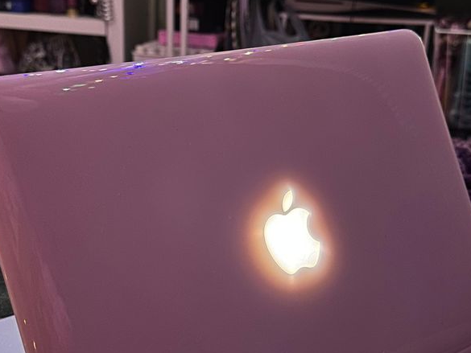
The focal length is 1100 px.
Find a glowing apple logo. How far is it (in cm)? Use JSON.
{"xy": [291, 238], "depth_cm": 72.0}
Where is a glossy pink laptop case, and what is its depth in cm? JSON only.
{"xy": [207, 268], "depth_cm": 69.8}
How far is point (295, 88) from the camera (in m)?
0.734
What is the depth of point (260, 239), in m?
0.712
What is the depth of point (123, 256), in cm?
68.4
